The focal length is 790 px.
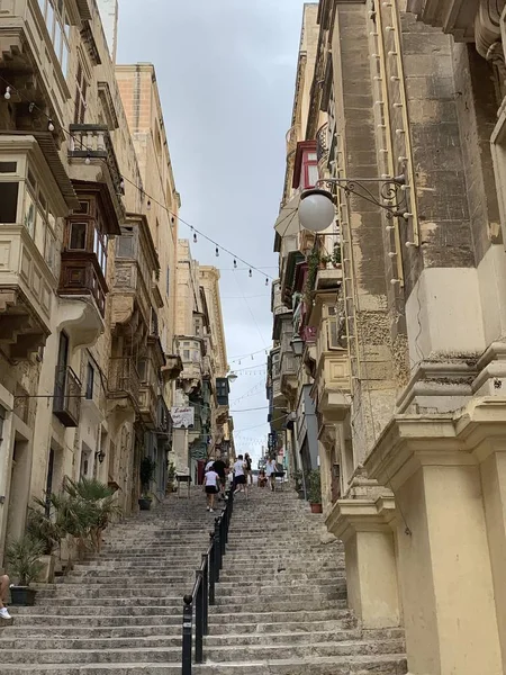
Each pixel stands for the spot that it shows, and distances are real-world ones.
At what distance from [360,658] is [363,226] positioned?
18.9ft

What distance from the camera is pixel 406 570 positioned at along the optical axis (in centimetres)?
577

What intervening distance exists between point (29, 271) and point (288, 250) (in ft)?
79.8

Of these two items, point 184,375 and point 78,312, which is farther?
point 184,375

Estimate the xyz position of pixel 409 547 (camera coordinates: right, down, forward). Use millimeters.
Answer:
(1128, 1508, 5691)

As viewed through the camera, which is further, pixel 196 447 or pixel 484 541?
pixel 196 447

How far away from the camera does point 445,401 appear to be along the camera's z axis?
18.7 feet

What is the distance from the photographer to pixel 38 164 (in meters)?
14.8

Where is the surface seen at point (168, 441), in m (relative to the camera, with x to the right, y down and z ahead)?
(-4.35, 5.33, 40.53)

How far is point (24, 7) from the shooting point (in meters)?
14.4

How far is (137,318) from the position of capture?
91.9 ft

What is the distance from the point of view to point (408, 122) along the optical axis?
264 inches

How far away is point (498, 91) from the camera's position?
6117 mm

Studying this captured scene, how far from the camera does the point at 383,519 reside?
9078mm

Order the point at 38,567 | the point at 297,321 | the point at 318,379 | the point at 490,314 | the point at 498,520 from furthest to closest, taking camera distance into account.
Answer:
1. the point at 297,321
2. the point at 318,379
3. the point at 38,567
4. the point at 490,314
5. the point at 498,520

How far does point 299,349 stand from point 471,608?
2789 centimetres

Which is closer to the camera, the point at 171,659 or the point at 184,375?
the point at 171,659

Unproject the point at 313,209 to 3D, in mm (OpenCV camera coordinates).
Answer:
(562, -1192, 7391)

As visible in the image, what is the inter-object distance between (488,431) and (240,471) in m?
24.1

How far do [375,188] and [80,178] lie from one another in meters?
11.5

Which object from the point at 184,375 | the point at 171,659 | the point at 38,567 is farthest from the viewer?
the point at 184,375

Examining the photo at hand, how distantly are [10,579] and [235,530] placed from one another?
275 inches

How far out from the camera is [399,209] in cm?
705
